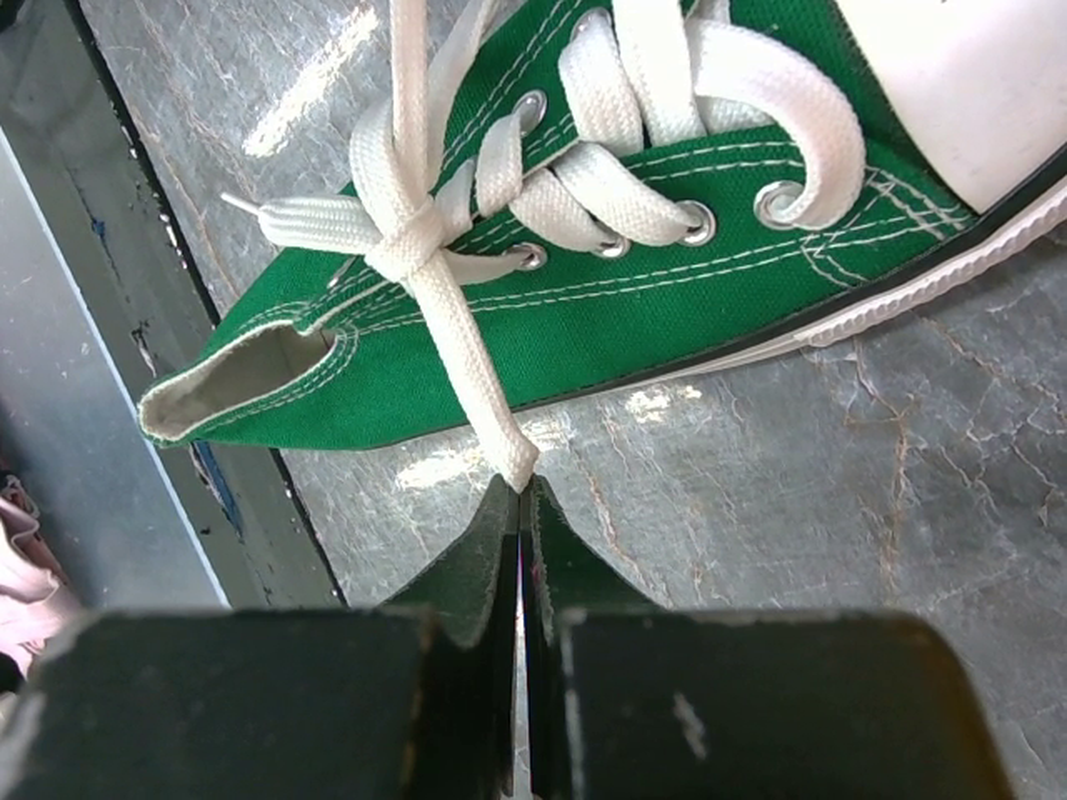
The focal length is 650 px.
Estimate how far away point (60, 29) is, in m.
0.296
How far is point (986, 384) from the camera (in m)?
0.134
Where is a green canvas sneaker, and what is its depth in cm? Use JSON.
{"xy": [636, 190], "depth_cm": 11.0}
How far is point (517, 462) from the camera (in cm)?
12.9
